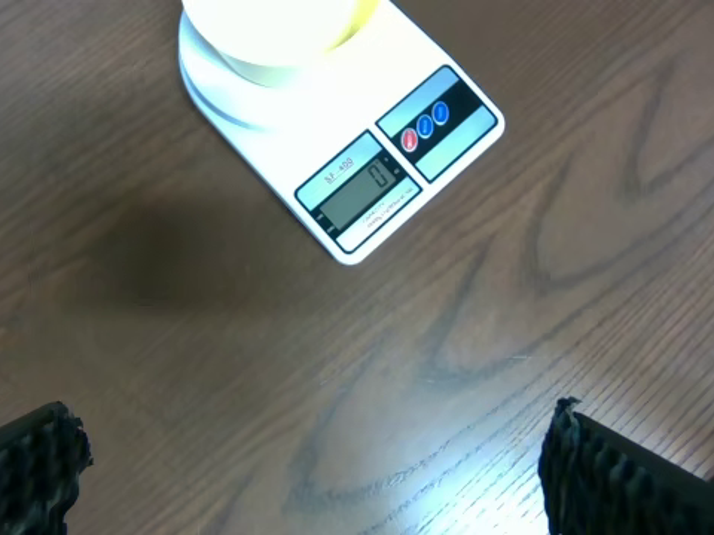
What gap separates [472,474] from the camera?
12.03 inches

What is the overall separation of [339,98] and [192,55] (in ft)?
0.335

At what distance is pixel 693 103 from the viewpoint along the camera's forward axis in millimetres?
363

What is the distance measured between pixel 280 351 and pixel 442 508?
0.139 metres

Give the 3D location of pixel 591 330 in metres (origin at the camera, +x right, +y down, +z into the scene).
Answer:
(0.152, 0.041, 0.327)

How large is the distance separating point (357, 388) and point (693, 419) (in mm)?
212

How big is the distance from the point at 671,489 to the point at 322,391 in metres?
0.256

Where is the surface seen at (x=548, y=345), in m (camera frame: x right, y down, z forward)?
(0.123, 0.051, 0.324)

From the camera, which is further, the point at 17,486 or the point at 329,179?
the point at 329,179

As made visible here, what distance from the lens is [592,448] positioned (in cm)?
8.3

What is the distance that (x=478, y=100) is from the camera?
0.336m

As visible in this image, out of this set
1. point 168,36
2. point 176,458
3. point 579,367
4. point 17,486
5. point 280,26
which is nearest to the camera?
point 17,486

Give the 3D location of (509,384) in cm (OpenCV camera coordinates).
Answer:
(9.7, 7.5, 31.8)

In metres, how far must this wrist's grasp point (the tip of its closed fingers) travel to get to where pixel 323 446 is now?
0.223

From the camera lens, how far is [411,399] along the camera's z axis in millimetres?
312

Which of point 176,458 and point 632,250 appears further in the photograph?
point 632,250

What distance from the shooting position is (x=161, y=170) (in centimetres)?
33.3

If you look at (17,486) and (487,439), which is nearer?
(17,486)

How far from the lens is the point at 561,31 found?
1.214ft

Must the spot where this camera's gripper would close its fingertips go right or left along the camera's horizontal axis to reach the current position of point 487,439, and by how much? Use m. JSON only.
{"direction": "right", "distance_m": 0.090}

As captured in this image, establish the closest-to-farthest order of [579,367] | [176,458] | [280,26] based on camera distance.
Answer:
1. [280,26]
2. [176,458]
3. [579,367]

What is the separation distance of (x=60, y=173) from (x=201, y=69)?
0.422 feet

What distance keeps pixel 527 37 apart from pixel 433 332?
0.230 meters

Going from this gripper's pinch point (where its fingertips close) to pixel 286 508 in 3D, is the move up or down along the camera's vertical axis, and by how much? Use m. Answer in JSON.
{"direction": "down", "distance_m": 0.116}

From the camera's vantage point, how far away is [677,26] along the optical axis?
0.375m

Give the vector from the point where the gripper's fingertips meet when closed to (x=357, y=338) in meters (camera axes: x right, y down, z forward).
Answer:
(0.009, 0.012, 0.223)

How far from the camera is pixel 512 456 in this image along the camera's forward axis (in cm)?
30.9
